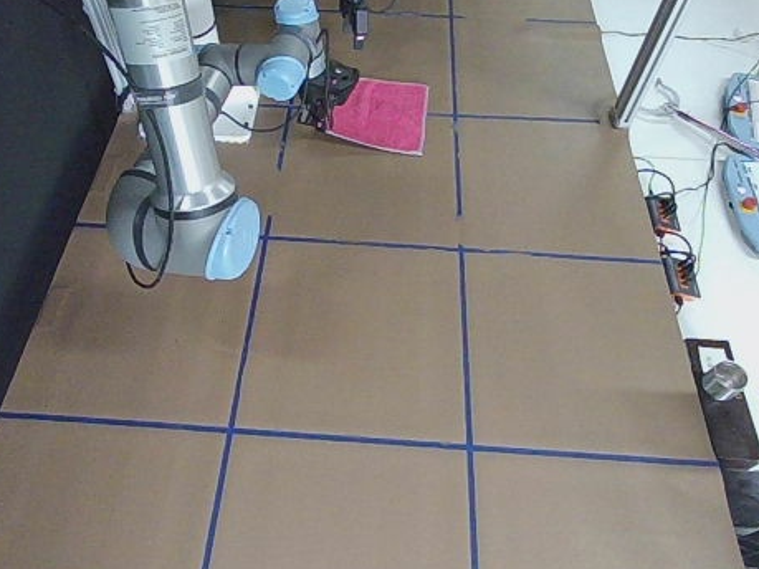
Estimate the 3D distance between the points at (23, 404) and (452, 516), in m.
0.741
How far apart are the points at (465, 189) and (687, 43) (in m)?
0.995
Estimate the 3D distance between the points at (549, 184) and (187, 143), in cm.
86.1
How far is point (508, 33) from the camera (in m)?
1.649
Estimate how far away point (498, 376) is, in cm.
107.9
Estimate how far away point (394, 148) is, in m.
1.397
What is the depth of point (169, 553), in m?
0.915
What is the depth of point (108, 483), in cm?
97.4
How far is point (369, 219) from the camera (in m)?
1.283
